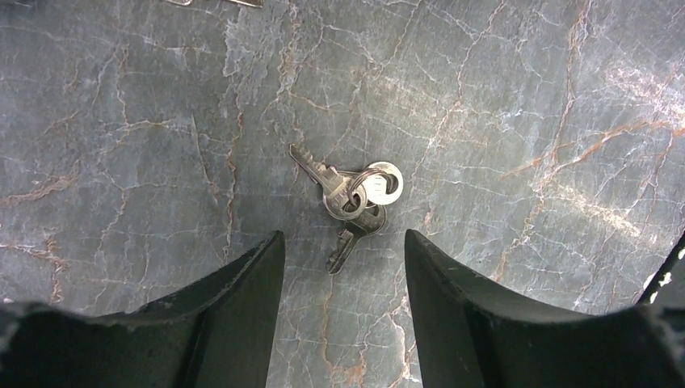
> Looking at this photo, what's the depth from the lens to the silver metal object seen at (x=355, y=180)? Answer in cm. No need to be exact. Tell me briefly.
15 cm or so.
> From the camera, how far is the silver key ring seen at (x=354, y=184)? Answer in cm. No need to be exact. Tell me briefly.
About 15 cm from the camera.
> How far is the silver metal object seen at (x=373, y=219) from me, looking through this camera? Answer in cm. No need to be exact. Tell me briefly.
It's roughly 16 cm from the lens.
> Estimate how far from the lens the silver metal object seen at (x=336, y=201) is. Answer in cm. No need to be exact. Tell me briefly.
15 cm.
